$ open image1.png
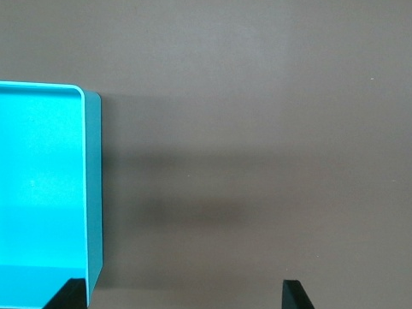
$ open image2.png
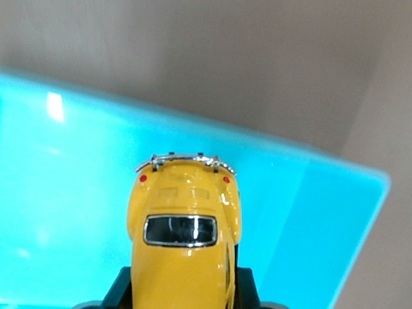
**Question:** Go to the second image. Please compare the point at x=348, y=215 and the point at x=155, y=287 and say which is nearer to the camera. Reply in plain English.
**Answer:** Pretty sure it's the point at x=155, y=287.

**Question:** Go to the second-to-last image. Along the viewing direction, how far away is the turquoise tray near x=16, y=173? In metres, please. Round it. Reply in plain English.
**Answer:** About 0.54m.

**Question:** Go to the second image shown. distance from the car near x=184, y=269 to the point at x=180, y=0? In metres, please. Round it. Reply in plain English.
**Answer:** I'd say 0.23m.

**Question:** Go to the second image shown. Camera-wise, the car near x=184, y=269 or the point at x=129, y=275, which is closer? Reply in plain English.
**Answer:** the car near x=184, y=269

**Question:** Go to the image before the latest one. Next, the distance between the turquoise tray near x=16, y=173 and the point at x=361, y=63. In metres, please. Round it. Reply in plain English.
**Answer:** Roughly 0.58m.

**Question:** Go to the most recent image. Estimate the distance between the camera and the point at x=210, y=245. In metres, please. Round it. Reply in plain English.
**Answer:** It's about 0.12m away.

